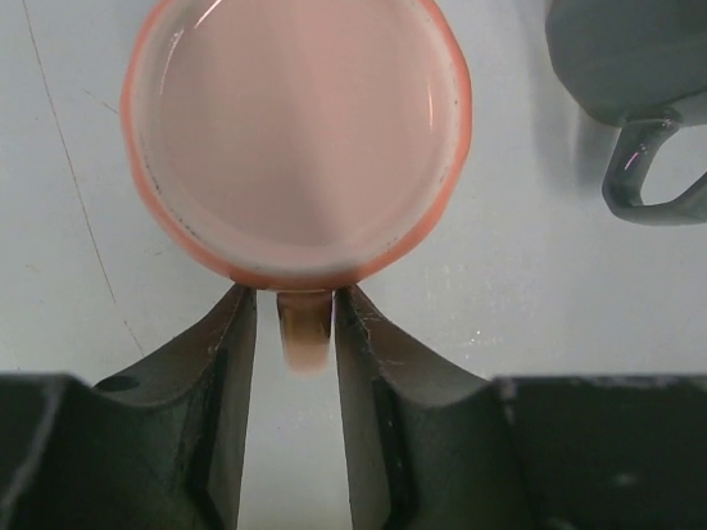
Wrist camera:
<question>Split the photo with one vertical cut so the salmon-pink ceramic mug located at [294, 105] and the grey faceted mug located at [625, 28] land in different parts: is the grey faceted mug located at [625, 28] in the right or left part?
(a) right
(b) left</question>
<answer>(a) right</answer>
<question>To grab the grey faceted mug located at [625, 28] from the side while staying clear of the salmon-pink ceramic mug located at [294, 105], approach from its right or left side, camera's view?
(a) left
(b) right</question>
<answer>(b) right</answer>
<question>If the two were slid sideways, each keeping its distance from the camera, until they overlapped in the picture, which of the grey faceted mug located at [625, 28] or the salmon-pink ceramic mug located at [294, 105] would be partly hidden?
(a) the salmon-pink ceramic mug
(b) the grey faceted mug</question>
<answer>(b) the grey faceted mug</answer>
<question>If a robot cleared objects in order of distance from the camera, nearest first, would the grey faceted mug located at [625, 28] be cleared before the salmon-pink ceramic mug located at [294, 105]?
(a) no
(b) yes</question>
<answer>(a) no</answer>
